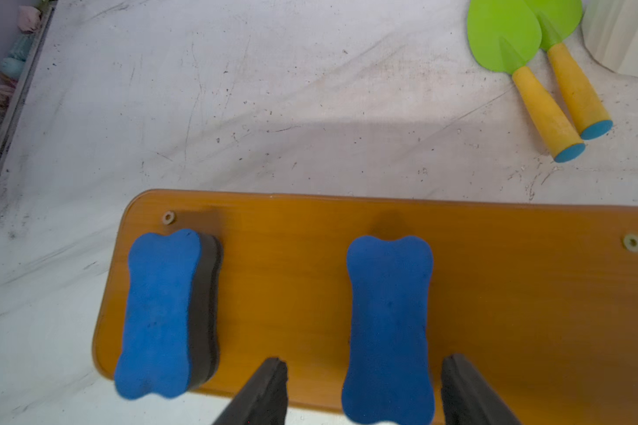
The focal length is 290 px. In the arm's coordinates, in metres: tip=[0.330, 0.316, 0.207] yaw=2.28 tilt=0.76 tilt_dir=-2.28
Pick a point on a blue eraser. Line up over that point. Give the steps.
Blue eraser: at (388, 391)
Spot straight below the gripper: (372, 357)
Gap right in the image: about 0.006 m
Gap up in the image: about -0.010 m
Image right, in the arm's axes = (cos(yaw), sin(yaw)) = (cos(2.28), sin(2.28)) = (-0.651, 0.759)
Image up, in the arm's axes = (-sin(yaw), cos(yaw)) = (-0.759, -0.651)
Move = gap right * image right + gap up * image up = 0.006 * (-0.651, 0.759) + (-0.010) * (-0.759, -0.651) = (0.004, 0.011) m
Target = tip + move = (0.330, 0.316) + (0.004, 0.011) = (0.334, 0.327) m
Length of the move = sqrt(0.004^2 + 0.011^2) = 0.012 m
Lined up before moving (within 0.02 m)? 0.012 < 0.02, so yes
